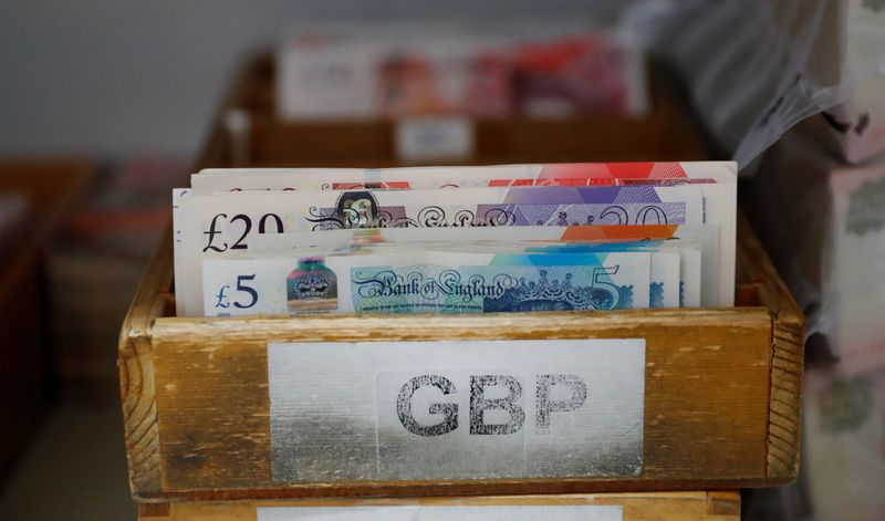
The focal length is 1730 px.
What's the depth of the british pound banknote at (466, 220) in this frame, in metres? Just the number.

0.485

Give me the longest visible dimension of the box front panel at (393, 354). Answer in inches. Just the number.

6.4

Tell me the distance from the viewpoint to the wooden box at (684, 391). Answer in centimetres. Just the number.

46.7

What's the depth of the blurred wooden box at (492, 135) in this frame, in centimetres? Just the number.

70.7

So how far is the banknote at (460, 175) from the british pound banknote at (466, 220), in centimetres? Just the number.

1.4

